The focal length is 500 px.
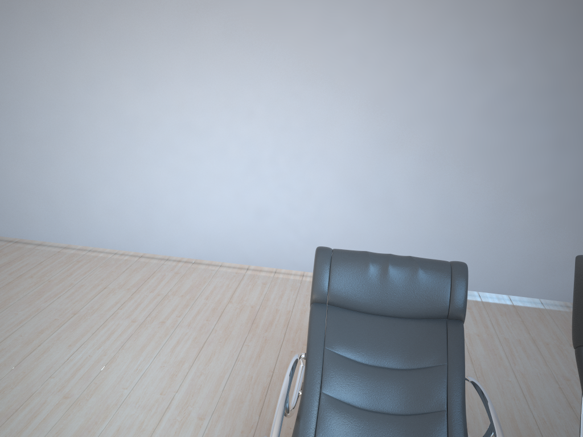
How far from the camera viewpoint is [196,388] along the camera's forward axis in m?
2.89

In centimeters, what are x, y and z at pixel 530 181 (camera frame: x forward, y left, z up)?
(390, -184, 29)

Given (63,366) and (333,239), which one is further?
(333,239)

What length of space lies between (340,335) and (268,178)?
2.14m

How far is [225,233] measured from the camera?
4.42 m

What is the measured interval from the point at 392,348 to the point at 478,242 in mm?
2160

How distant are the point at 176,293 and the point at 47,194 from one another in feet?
5.39

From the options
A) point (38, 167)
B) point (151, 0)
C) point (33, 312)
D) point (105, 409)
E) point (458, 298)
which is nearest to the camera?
point (458, 298)

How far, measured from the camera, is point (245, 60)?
12.9 feet

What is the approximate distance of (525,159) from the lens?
3854 mm

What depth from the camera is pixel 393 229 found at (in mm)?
4180

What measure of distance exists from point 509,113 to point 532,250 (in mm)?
1122

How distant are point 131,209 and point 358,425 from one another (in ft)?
10.2

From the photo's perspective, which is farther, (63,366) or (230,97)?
(230,97)

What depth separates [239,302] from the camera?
12.8 ft

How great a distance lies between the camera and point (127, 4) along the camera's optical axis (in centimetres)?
395

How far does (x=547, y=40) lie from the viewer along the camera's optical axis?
3.59 meters

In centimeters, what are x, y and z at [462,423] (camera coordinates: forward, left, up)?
(201, -68, -81)

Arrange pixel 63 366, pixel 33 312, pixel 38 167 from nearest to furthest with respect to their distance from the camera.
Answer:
pixel 63 366, pixel 33 312, pixel 38 167

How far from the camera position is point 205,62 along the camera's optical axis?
3.99 m

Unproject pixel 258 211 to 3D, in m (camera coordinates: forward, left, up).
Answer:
(4.31, 0.28, 0.06)

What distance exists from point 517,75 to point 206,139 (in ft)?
8.00
